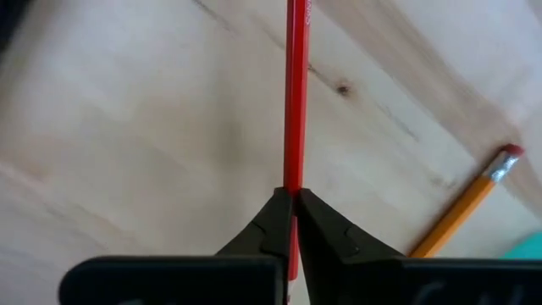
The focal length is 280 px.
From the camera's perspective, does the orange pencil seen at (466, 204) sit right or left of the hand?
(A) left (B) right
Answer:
B
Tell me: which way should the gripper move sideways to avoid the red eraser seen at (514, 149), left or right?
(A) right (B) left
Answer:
B
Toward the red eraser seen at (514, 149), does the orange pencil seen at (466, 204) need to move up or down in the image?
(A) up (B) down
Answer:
A
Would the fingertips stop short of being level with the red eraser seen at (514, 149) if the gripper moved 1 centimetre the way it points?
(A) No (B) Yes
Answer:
B
